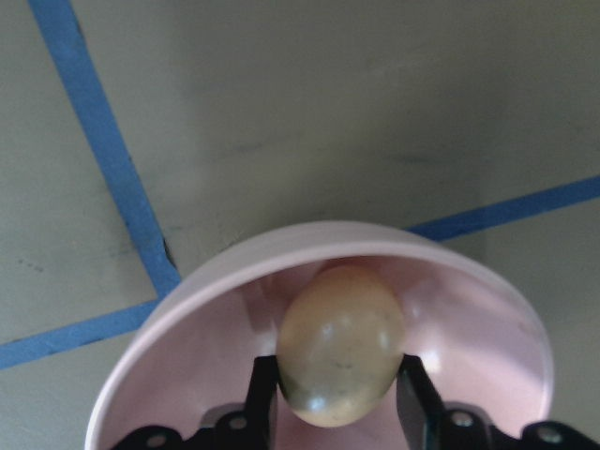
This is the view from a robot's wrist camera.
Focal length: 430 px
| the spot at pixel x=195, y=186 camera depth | 14.2 cm |
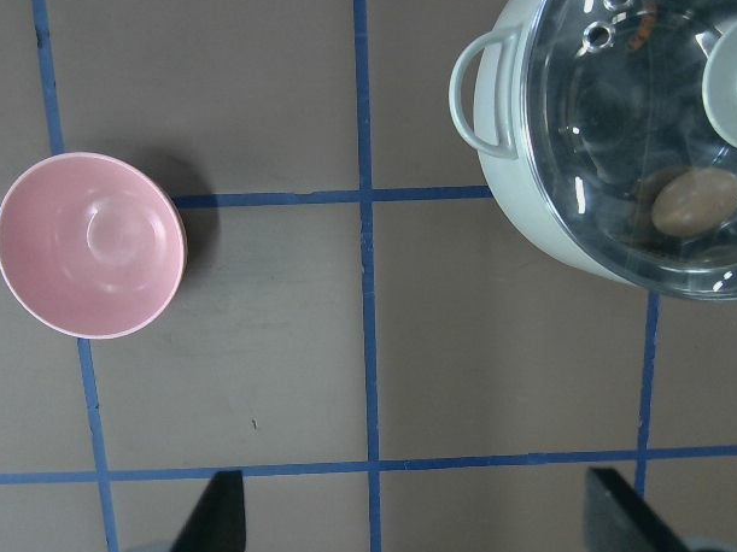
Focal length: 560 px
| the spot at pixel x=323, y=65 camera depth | 43.2 cm |
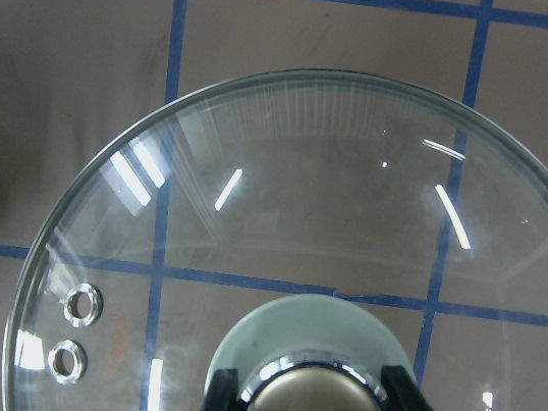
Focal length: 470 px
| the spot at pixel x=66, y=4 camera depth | 37.4 cm |
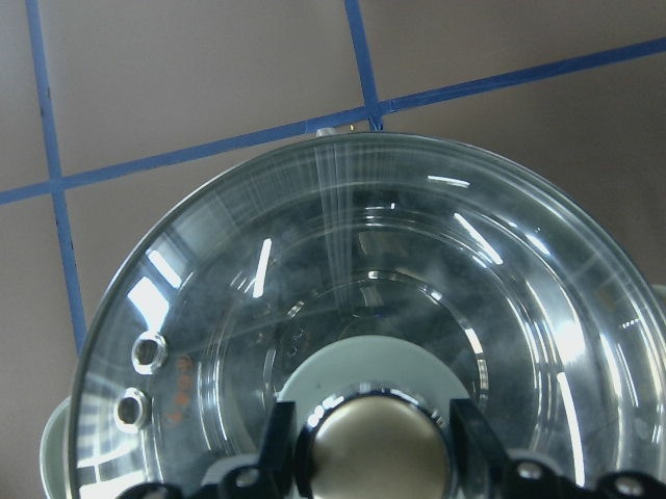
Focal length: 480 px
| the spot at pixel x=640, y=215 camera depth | 32.9 cm |
